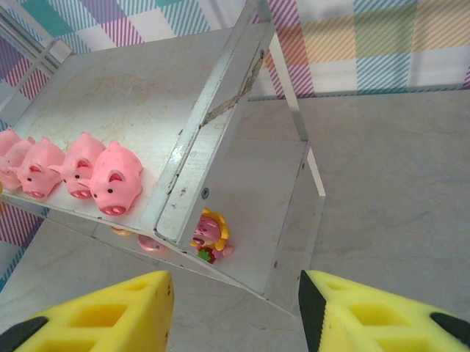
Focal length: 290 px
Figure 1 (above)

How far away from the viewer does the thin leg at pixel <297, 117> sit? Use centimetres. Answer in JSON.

{"value_cm": 34.0}

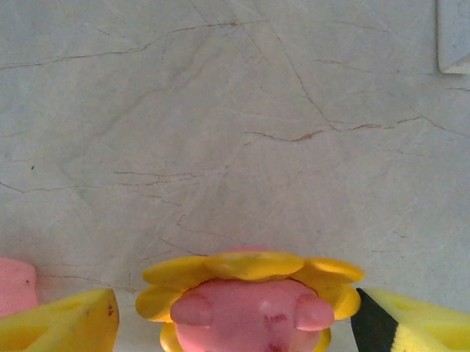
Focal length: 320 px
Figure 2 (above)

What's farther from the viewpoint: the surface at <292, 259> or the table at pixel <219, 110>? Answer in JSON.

{"value": "table at pixel <219, 110>"}

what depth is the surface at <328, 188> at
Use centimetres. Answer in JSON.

{"value_cm": 12.3}

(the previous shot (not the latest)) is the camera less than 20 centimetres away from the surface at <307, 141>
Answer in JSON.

{"value": false}

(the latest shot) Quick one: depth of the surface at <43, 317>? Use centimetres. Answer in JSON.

{"value_cm": 7.1}

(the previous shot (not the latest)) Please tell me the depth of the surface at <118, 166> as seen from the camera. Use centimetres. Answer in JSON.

{"value_cm": 18.0}

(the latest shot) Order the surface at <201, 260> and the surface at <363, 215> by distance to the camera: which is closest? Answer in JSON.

{"value": "surface at <201, 260>"}

